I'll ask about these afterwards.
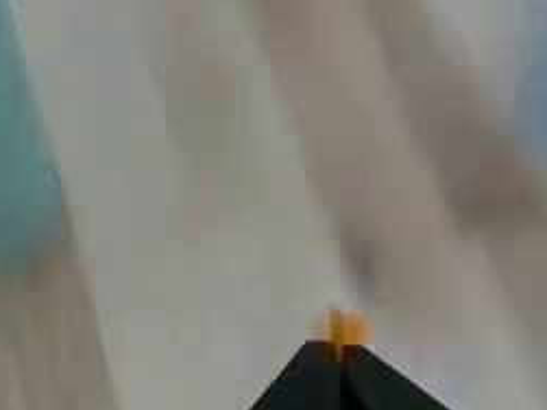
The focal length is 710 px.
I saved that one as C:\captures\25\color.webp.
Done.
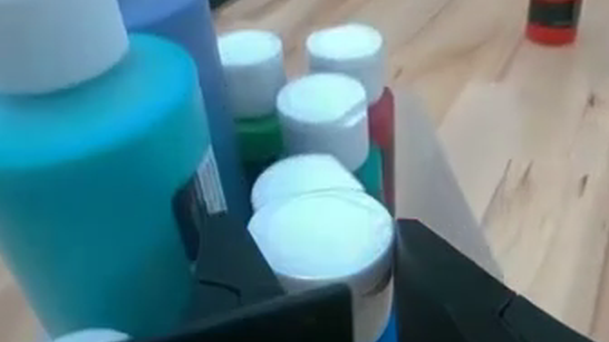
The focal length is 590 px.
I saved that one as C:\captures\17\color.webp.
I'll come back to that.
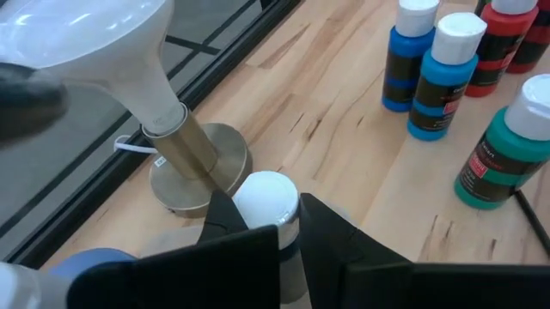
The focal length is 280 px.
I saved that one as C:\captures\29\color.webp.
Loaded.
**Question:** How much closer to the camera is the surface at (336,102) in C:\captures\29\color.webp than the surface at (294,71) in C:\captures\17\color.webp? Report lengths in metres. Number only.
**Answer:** 0.101

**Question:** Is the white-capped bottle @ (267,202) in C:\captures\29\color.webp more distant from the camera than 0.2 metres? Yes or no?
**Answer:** No.

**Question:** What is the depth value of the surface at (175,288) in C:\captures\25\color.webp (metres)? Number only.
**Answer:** 0.234

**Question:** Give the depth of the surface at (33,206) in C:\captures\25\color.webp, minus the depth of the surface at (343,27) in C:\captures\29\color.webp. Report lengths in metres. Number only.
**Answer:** -0.140

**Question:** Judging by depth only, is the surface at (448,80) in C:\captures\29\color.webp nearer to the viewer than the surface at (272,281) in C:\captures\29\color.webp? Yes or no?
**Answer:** No.

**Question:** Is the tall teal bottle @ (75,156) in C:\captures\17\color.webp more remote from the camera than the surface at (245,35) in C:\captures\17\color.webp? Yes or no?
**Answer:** No.

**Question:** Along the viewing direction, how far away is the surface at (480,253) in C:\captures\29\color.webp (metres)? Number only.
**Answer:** 0.185

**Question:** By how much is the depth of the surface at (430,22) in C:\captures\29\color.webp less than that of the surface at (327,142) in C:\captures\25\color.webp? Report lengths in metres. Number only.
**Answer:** 0.058

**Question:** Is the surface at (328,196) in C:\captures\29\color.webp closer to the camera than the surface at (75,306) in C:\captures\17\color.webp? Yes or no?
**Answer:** No.

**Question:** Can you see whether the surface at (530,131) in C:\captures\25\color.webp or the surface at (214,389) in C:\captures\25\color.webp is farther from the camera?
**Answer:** surface at (530,131) in C:\captures\25\color.webp

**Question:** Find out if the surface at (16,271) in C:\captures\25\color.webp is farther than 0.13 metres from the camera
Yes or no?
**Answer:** Yes.

